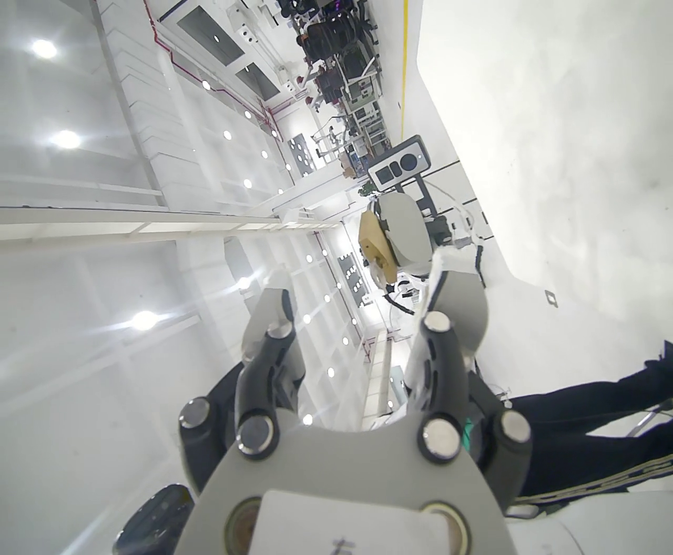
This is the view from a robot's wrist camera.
| z offset point (x=185, y=361) from point (x=154, y=461) | 65 centimetres |
| true distance point (x=99, y=139) to point (x=185, y=361) | 286 centimetres |
| point (x=99, y=139) compared to point (x=366, y=33), nearer | point (x=99, y=139) |
| depth to point (x=95, y=306) | 247 centimetres |
| point (x=320, y=32) range from camera | 368 centimetres |
